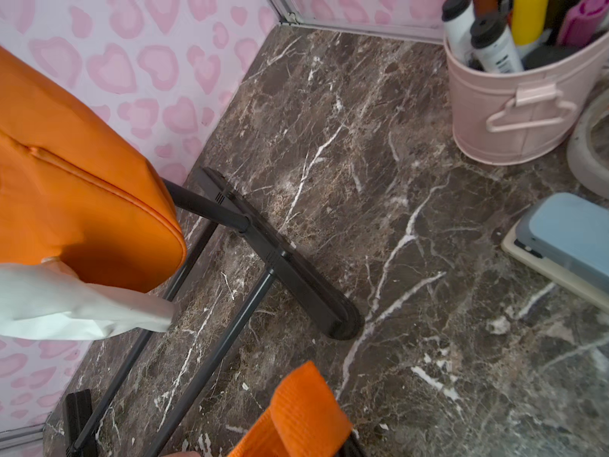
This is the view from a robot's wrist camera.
Of the spot at pixel <518, 360> and the spot at pixel <16, 353>, the one sitting further away is the spot at pixel <16, 353>.
How much farther the spot at pixel <233, 82> is than the spot at pixel <318, 153> from the camera: 18.2 cm.
Between the spot at pixel <518, 360> and the spot at pixel <318, 153>, the distance is 27.5 cm.
When the spot at pixel <297, 99> and the spot at pixel <206, 384> are compared by distance to the camera, the closer is the spot at pixel <206, 384>.
